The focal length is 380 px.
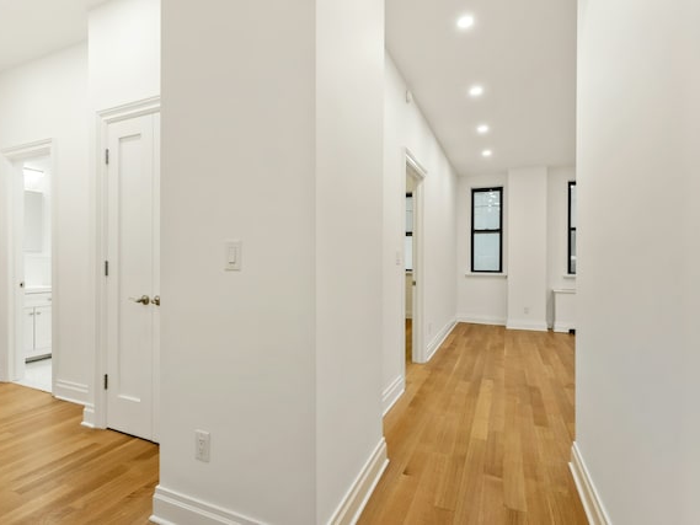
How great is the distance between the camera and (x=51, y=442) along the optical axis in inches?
94.4

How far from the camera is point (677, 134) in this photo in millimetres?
1030

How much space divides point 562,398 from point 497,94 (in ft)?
9.74

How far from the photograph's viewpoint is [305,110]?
4.54ft

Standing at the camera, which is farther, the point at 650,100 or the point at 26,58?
the point at 26,58

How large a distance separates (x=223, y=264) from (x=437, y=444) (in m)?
1.87

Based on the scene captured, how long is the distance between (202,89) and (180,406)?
140 centimetres

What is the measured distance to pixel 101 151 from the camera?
8.64 feet

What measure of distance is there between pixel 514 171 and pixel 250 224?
6.56 metres

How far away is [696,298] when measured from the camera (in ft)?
3.08

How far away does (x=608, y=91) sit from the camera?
1.61 meters

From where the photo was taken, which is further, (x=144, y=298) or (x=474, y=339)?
(x=474, y=339)

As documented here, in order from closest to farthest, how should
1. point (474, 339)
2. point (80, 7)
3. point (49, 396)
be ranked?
1. point (80, 7)
2. point (49, 396)
3. point (474, 339)

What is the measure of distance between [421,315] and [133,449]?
120 inches

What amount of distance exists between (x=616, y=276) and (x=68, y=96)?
4171mm

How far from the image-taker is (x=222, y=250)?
156 cm

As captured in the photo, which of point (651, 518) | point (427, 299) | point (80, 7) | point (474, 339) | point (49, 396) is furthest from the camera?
point (474, 339)

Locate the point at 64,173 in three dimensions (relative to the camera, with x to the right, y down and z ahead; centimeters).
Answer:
(-248, -77, 318)

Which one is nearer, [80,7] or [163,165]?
[163,165]

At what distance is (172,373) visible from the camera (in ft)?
5.51

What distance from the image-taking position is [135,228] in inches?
98.8

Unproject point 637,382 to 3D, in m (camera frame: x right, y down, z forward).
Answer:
(0.95, 0.40, 1.28)

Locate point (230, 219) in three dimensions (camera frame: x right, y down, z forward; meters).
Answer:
(-0.49, -0.18, 1.53)
